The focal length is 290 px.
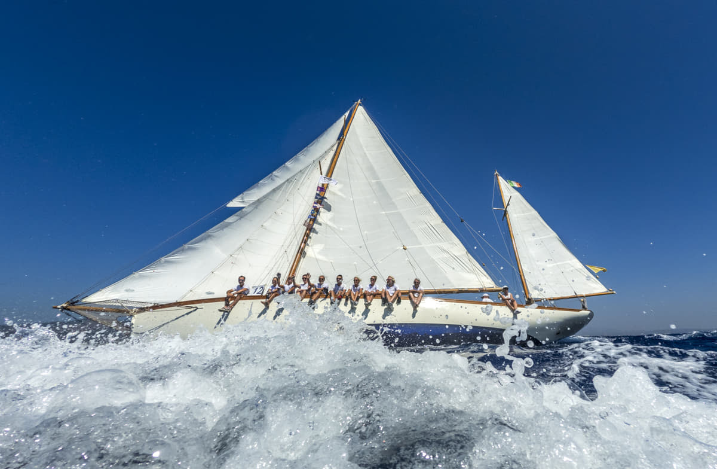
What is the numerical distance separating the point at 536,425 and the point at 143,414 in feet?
10.3

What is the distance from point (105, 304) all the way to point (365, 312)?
9.01m

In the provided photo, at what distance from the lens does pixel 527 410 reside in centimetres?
258

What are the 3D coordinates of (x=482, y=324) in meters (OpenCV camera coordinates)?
(4.42, 3.20, 10.39)

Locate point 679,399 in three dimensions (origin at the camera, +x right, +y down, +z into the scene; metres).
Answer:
(3.20, 1.65, 2.91)

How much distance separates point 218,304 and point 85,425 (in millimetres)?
7629

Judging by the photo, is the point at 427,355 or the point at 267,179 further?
the point at 267,179

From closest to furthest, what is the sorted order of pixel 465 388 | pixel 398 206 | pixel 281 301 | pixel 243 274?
pixel 465 388 → pixel 281 301 → pixel 243 274 → pixel 398 206

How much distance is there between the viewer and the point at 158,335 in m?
8.95

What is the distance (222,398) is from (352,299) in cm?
728

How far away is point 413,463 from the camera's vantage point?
1.89m

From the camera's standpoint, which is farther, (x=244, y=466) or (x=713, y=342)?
(x=713, y=342)

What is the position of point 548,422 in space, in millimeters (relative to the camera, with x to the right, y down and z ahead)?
(1526, 1506, 2346)

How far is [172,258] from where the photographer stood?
446 inches

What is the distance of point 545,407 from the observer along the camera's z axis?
2619 millimetres

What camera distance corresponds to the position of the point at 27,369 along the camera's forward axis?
333 cm

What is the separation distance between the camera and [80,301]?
1042cm

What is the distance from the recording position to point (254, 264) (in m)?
12.1

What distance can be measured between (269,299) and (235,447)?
768cm

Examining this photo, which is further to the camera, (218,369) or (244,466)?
(218,369)

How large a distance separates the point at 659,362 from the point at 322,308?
8.50 m

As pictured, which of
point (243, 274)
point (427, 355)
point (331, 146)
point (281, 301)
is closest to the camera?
point (427, 355)

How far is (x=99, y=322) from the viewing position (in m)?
10.3
